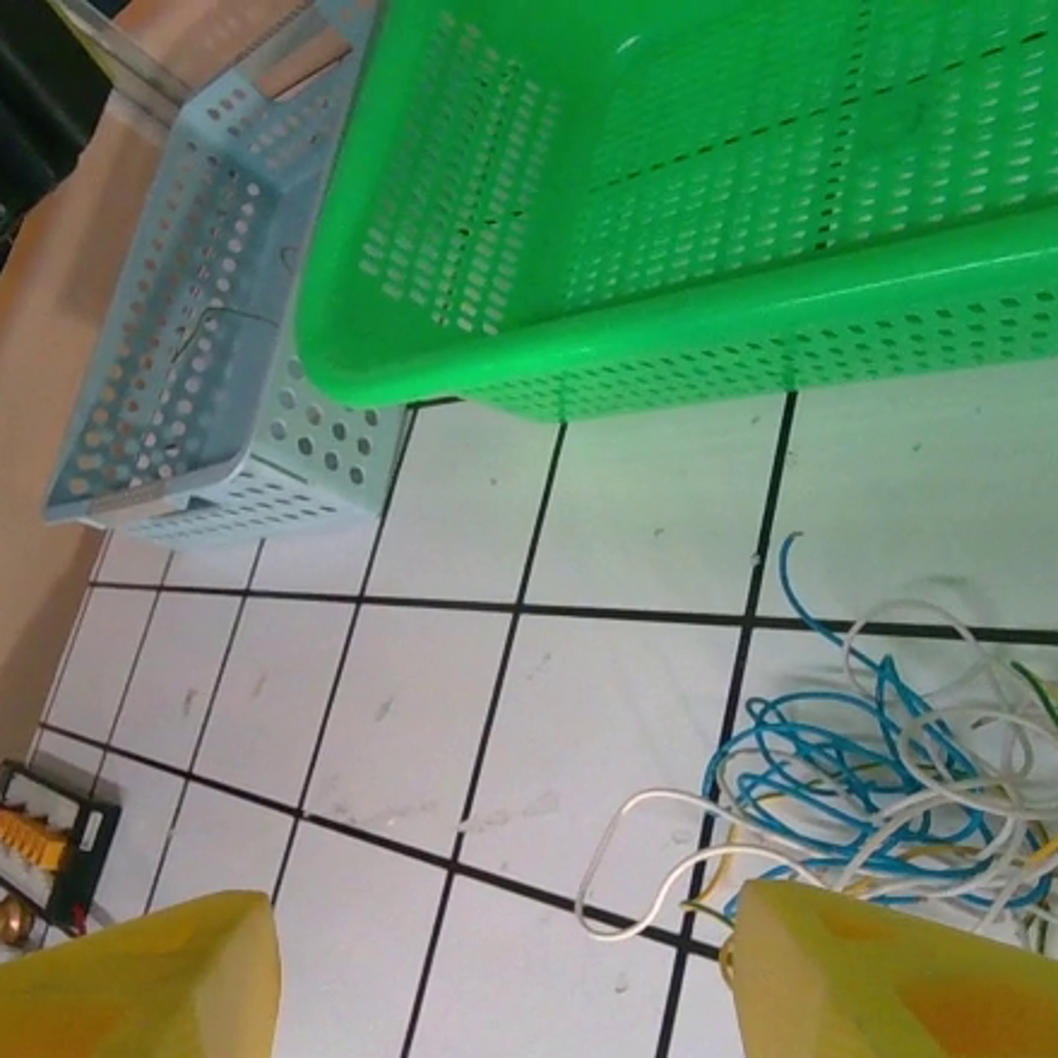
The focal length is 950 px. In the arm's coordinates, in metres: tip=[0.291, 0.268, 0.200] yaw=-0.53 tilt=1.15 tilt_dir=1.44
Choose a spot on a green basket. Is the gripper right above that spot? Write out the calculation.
Green basket: pixel (611, 205)
Going straight down, the gripper lands at: (1045, 1044)
Error right in the picture ≈ -0.071 m
Error up in the picture ≈ 0.329 m
Picture right, in the arm's axes = (cos(yaw), sin(yaw)) = (cos(-0.53), sin(-0.53)) = (0.863, -0.506)
Picture up, in the arm's axes = (-sin(yaw), cos(yaw)) = (0.506, 0.863)
Move = error right × picture right + error up × picture up = -0.071 × (0.863, -0.506) + 0.329 × (0.506, 0.863) = (0.105, 0.320) m
Goal = tip + move = (0.291, 0.268) + (0.105, 0.320) = (0.396, 0.588) m
Distance to move = √(0.105² + 0.320²) = 0.337 m
Lined up (within 0.02 m)? 0.337 ≥ 0.02, so no
